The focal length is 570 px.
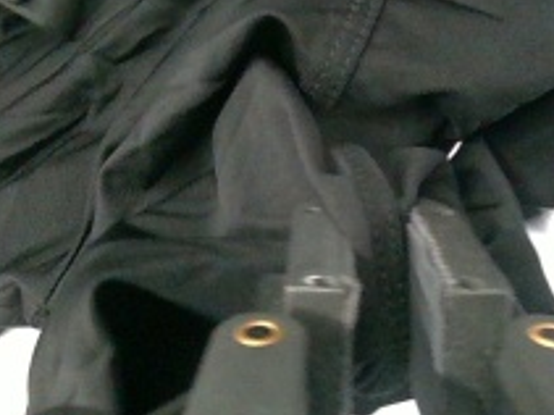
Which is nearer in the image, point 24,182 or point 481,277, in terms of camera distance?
point 481,277

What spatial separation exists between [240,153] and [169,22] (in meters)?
0.092

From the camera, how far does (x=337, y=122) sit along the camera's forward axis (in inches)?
4.83

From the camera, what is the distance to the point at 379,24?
12.3cm

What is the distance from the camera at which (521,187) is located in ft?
0.391

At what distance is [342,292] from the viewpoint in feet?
0.237

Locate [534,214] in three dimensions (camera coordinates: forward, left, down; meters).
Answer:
(0.120, -0.056, 0.001)

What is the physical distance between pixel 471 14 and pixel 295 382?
0.091 metres

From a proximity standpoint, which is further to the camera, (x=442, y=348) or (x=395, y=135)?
(x=395, y=135)

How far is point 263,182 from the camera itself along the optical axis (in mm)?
121

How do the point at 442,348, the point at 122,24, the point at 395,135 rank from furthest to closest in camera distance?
the point at 122,24
the point at 395,135
the point at 442,348

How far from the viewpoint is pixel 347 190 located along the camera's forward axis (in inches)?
3.98

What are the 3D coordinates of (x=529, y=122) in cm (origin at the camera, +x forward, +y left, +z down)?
(11.9, -5.4, -1.8)

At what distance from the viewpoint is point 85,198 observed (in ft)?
0.625

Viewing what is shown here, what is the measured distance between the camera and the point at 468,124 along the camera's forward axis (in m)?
0.115

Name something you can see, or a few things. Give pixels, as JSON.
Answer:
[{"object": "garment", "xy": [153, 122]}]

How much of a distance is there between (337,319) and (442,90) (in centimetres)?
6.1

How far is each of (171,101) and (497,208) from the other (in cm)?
8.8
